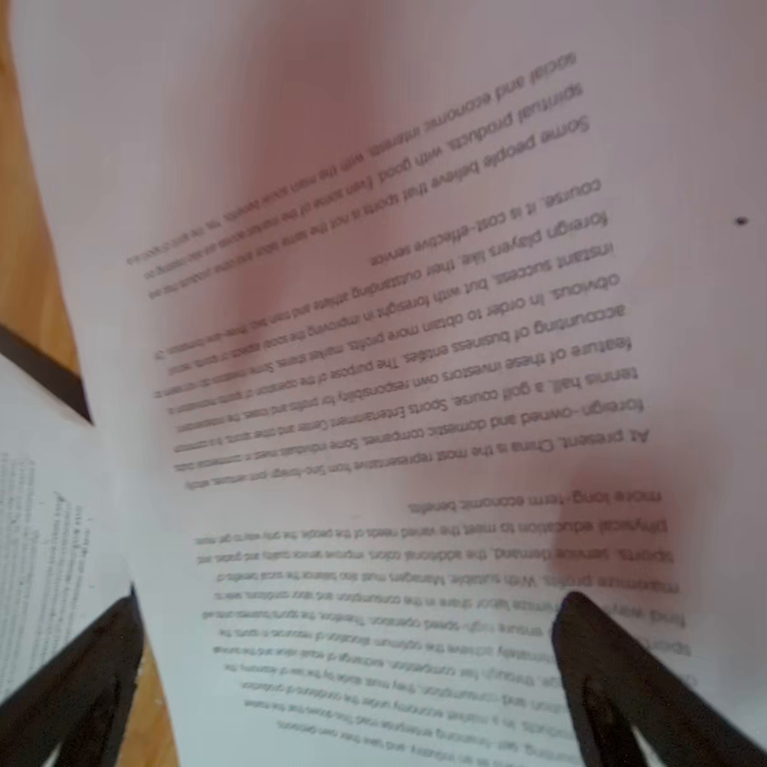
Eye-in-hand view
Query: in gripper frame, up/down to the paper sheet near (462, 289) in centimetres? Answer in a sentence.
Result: It's 5.6 cm up.
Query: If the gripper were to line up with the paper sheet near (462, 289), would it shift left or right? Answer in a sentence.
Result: I'm going with right.
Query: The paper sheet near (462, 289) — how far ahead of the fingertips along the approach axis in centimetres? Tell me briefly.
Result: 4.2 cm.
